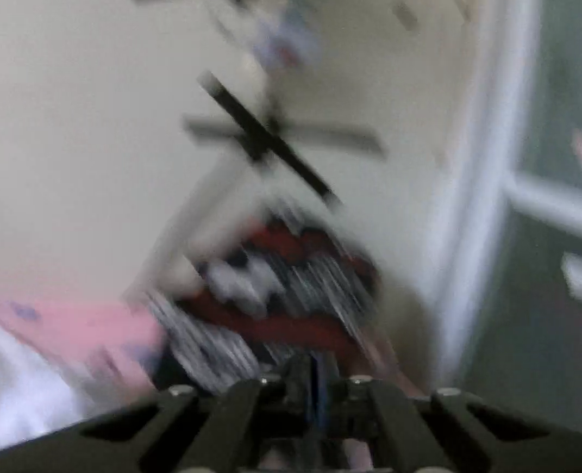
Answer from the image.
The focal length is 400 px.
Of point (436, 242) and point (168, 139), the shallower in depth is point (168, 139).
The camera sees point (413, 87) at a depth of 443 millimetres.
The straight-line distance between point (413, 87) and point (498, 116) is 107 millimetres.
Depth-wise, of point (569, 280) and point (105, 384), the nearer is point (569, 280).
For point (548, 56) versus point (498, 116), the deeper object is point (498, 116).
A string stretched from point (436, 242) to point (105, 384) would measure 425 millimetres.
